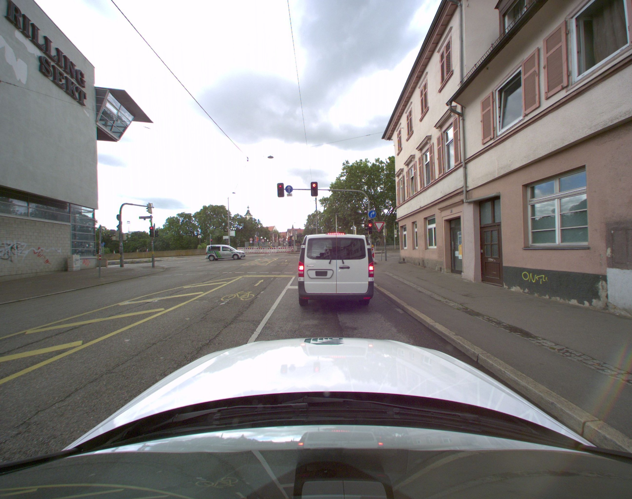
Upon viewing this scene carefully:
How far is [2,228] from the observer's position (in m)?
13.2

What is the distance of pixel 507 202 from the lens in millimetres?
7338

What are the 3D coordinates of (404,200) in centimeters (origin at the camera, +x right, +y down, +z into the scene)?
(575, -326, 1624)

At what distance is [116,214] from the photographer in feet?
54.6

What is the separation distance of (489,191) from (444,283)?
143 inches

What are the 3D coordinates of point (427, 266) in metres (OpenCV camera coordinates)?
(5.86, 0.99, 13.00)

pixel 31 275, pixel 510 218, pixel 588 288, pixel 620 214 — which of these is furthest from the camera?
pixel 31 275

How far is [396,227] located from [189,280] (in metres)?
14.4

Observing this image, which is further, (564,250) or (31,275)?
(31,275)

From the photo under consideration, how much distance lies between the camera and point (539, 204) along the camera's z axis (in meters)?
6.50

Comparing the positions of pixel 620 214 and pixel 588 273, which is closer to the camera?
pixel 620 214

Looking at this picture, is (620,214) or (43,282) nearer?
(620,214)

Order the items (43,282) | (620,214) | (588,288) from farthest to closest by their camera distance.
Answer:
(43,282) > (588,288) > (620,214)

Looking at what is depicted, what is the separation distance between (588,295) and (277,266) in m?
16.6

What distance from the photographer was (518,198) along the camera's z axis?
6907 mm

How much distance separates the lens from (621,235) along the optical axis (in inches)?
183

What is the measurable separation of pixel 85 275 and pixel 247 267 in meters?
9.49

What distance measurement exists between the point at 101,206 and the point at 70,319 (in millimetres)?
20287

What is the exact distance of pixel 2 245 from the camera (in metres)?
13.1

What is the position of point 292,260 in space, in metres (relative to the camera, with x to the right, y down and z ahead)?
(-3.14, 1.34, 26.70)

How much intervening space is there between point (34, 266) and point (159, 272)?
6777mm

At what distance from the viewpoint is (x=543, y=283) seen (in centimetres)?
627

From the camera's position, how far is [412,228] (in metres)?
15.0
